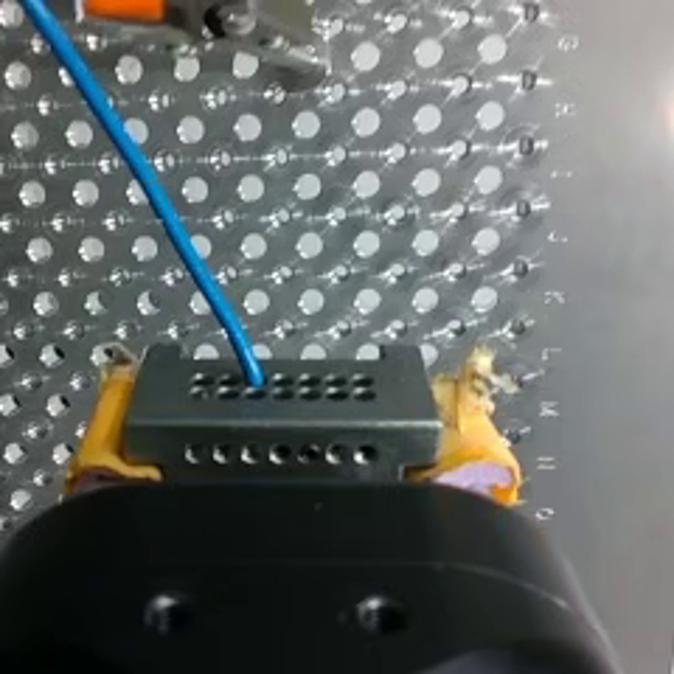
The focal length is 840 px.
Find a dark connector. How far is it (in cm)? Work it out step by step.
Location: (276, 433)
Endpoints: (127, 411), (436, 414)
Span in pixels = √((436 − 127)² + (414 − 411)²) = 309 px
Real span ≈ 4.3 cm
Distance = focal length × real span ÷ span in pixels = 840 × 4.3 ÷ 309 = 11.7 cm
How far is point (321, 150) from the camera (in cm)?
28.6
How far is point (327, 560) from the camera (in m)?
0.08
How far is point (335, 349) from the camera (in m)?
0.30
